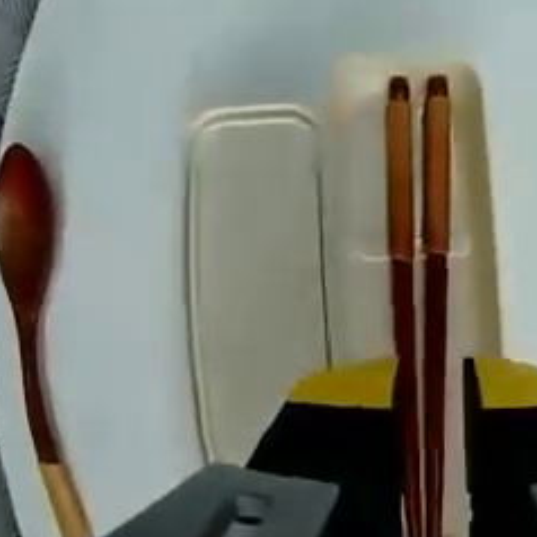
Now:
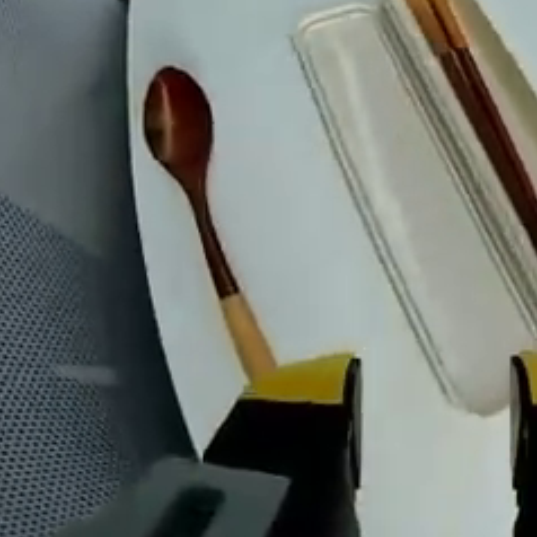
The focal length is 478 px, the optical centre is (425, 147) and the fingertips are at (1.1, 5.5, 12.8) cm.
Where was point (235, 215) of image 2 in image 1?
[68, 372]
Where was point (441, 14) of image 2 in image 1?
[431, 170]
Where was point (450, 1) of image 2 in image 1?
[454, 146]
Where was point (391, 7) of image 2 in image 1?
[340, 129]
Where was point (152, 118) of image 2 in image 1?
out of view
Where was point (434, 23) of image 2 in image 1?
[413, 185]
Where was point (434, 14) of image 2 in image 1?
[421, 166]
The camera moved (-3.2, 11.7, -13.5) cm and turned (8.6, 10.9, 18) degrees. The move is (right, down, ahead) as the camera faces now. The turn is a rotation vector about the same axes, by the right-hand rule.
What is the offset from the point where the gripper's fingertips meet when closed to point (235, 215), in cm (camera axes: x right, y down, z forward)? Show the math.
Match in image 1: (68, 372)
Lens distortion: too large to triangulate
Depth by eye: about 22.5 cm
Right of the camera: about -9.5 cm
Down from the camera: about 3.4 cm
Offset = (right, down, depth) - fingertips = (-9.5, 3.4, 22.5) - (1.1, 5.5, 12.8) = (-10.6, -2.1, 9.7) cm
If I closed now, would that point be between the fingertips? no
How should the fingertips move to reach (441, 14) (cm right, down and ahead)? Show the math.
Match in image 1: (431, 170)
Lens distortion: small
Corrected for the turn = (431, 170) rotated by (-8.6, -10.9, -18) degrees = (358, 254)
Parallax in y = 254 - 14 = 240 px
Pixels from centre = 254 - 147 = 107 px
Depth = (focal length * move down - pixels from centre * move ahead) / parallax = (478 * 11.7 - 107 * (-13.5)) / 240 = (5592.6 - (-1444.5)) / 240 = 7037.1 / 240 = 29.3 cm
Right of the camera: about 1.0 cm
Down from the camera: about -8.4 cm
Offset = (right, down, depth) - fingertips = (1.0, -8.4, 29.3) - (1.1, 5.5, 12.8) = (-0.1, -13.9, 16.5) cm
If I closed now, would that point be between the fingertips? no
